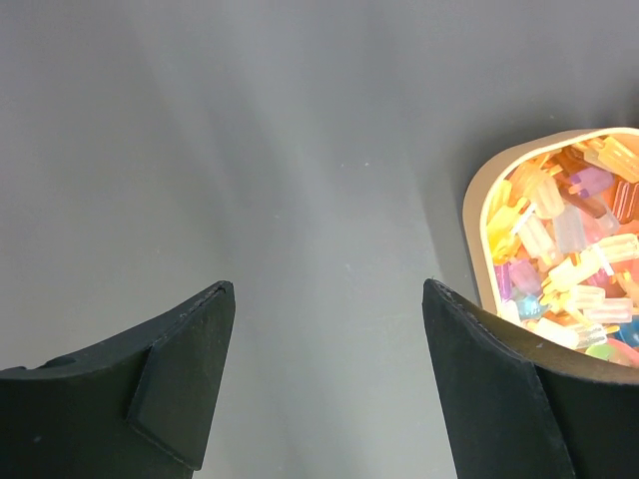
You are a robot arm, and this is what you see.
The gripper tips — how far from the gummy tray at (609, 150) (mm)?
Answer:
Roughly 174 millimetres
